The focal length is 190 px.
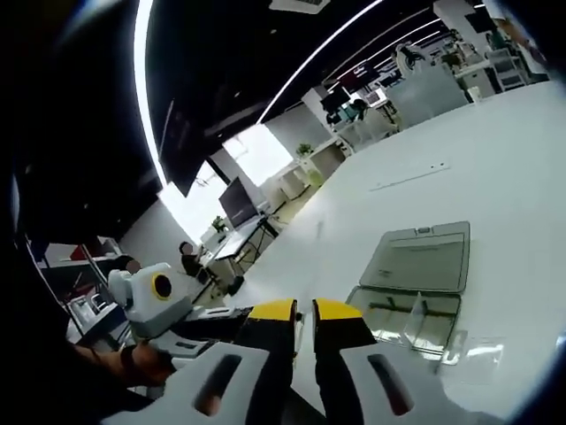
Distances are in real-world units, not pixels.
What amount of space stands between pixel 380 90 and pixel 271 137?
12.002ft

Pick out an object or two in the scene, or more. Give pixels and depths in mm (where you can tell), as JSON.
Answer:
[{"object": "compartmented tray", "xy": [402, 317], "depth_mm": 203}, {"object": "flat clear sheet", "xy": [496, 354]}]

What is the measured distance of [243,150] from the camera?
4.851 metres

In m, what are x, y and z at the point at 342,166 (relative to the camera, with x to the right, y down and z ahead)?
(0.293, -0.331, 1.179)

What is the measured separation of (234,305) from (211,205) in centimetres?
399.8

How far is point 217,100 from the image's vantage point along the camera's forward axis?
2919 millimetres

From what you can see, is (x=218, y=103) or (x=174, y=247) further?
(x=174, y=247)

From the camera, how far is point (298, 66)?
11.070 ft

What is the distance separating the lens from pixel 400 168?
56.7 cm

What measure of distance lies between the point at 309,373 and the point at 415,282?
0.689ft

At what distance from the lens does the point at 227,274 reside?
218.0cm

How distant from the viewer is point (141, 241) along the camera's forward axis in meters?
3.145

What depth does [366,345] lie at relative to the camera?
60mm

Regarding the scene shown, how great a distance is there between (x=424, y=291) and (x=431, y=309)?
0.037m

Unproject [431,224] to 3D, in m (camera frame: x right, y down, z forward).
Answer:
(0.256, 0.016, 0.294)

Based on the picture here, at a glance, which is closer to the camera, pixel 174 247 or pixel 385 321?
pixel 385 321

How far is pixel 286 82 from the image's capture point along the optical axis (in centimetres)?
376.6

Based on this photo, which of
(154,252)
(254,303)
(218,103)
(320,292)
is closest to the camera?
(320,292)
